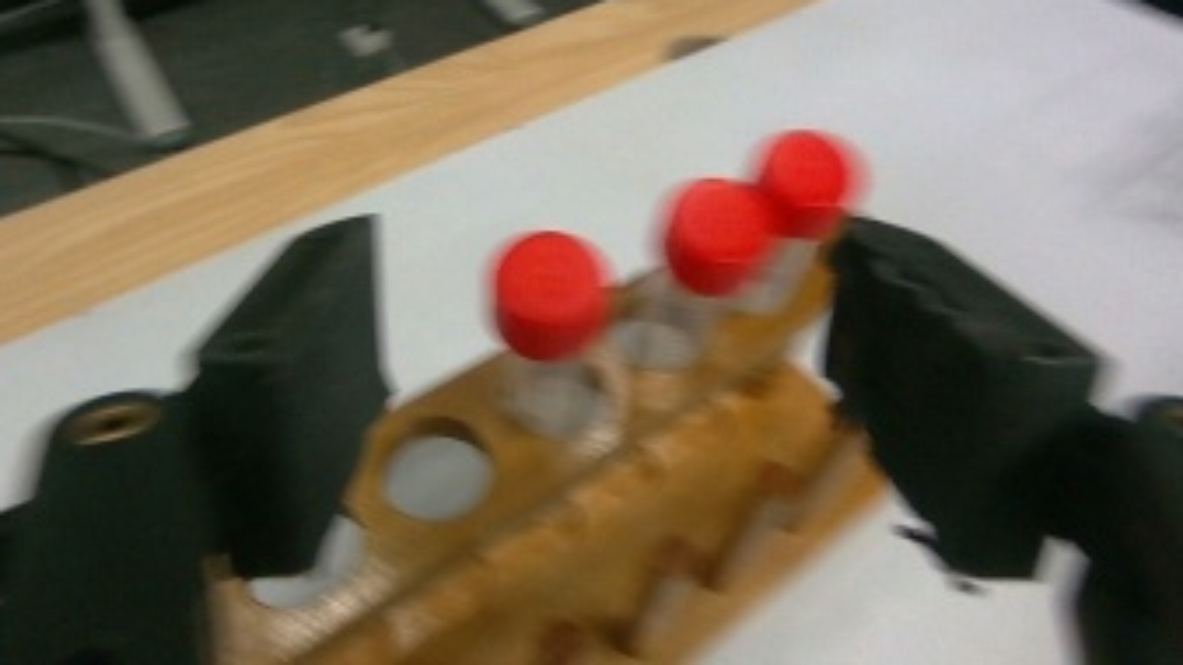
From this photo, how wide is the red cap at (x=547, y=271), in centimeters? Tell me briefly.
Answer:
Close to 1.8 cm.
